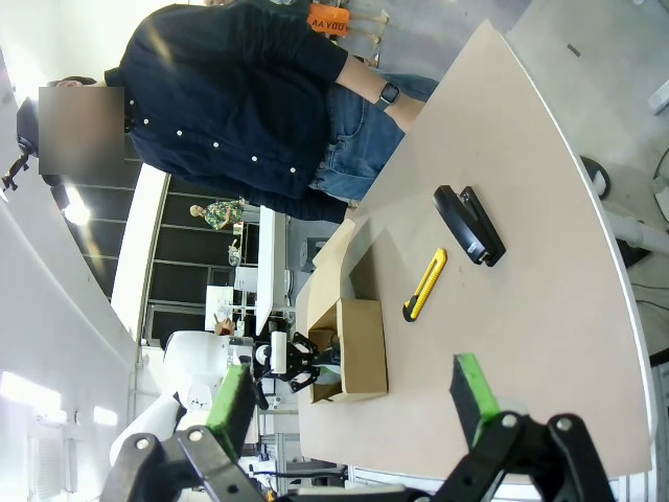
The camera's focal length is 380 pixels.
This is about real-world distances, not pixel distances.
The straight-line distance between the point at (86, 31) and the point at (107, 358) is 387cm.
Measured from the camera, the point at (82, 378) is 314cm away.
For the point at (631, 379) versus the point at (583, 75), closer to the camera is the point at (631, 379).
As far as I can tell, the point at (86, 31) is 288cm from the camera.
